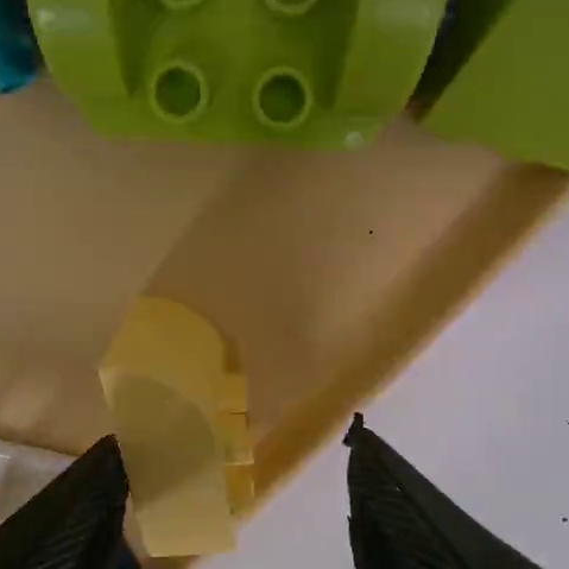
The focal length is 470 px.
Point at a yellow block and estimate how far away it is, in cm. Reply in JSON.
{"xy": [160, 415], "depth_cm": 8.4}
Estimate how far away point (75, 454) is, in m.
0.13
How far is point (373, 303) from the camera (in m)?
0.11
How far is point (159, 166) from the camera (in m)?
0.10
